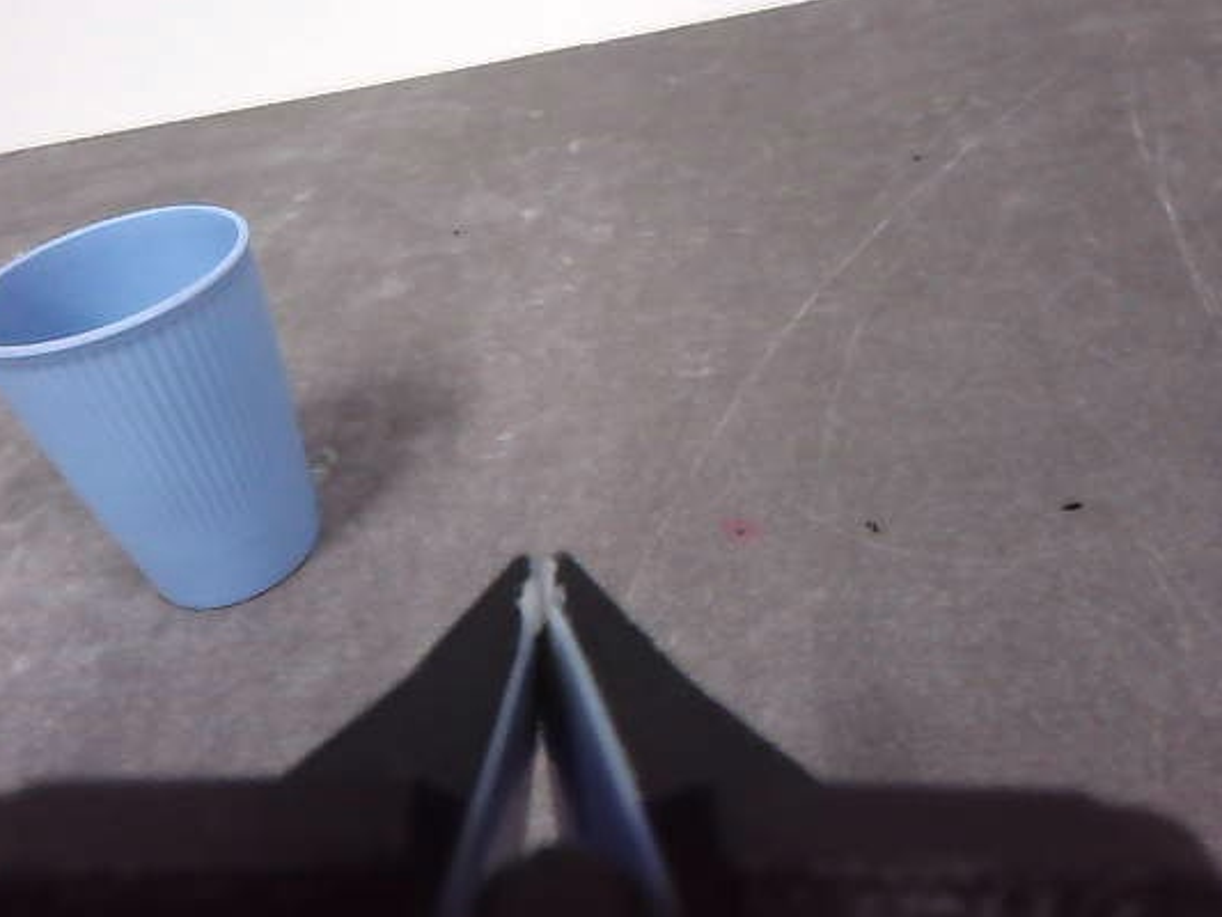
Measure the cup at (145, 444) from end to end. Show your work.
True size ≈ 12.1 cm
Edge pixels: (87, 228), (189, 606)
Size in pixels = √((189 - 87)² + (606 - 228)²) = 392 px
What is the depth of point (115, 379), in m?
0.266
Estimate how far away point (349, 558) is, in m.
0.332
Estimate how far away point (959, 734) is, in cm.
23.5
